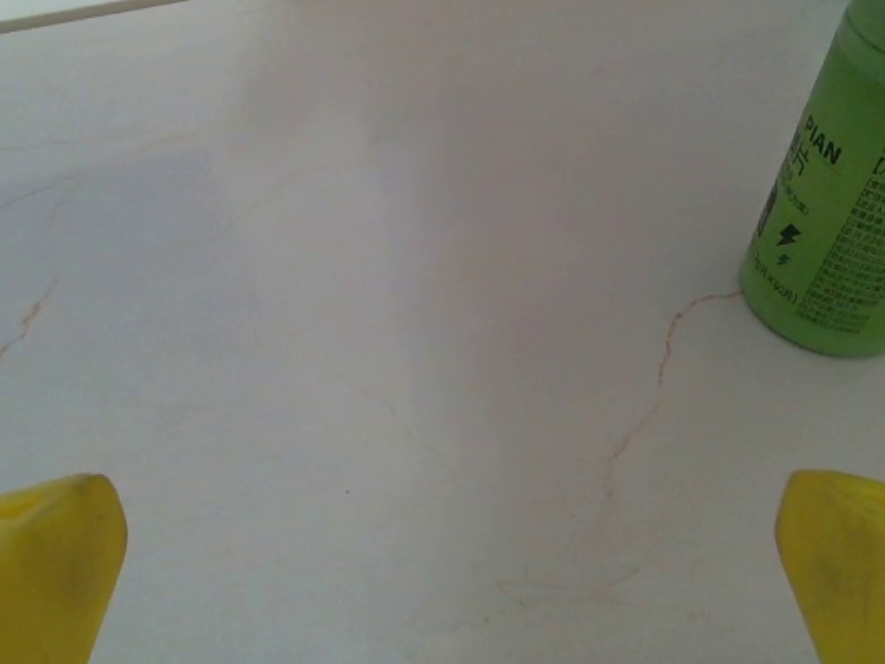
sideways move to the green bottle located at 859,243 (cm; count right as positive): 10.0
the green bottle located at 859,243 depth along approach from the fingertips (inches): 2.9
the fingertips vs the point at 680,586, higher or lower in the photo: higher
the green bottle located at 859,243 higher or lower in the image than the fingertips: higher
